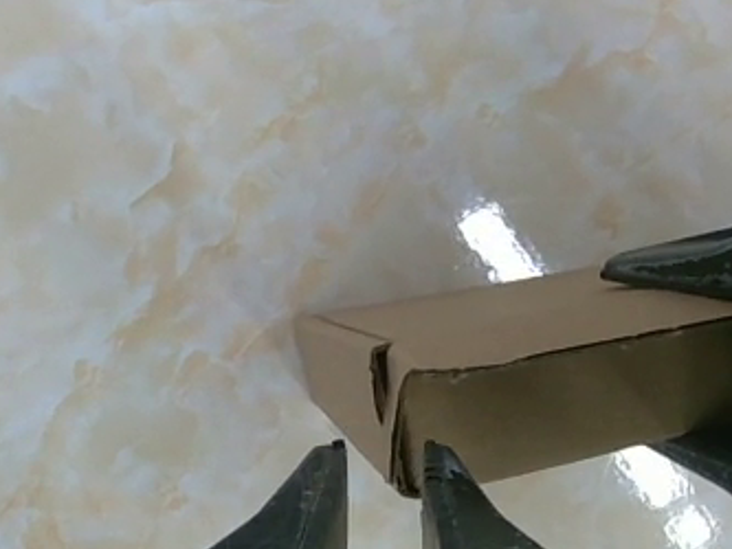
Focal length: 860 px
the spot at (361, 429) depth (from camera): 19.3 cm.
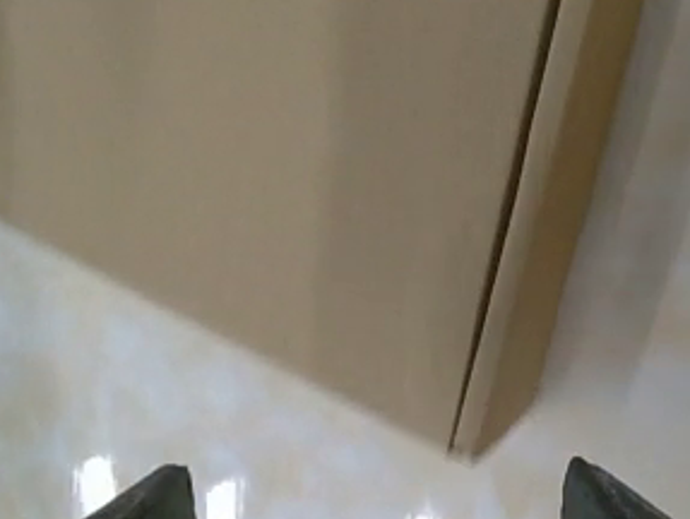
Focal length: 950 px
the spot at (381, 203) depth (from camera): 18.4 cm.
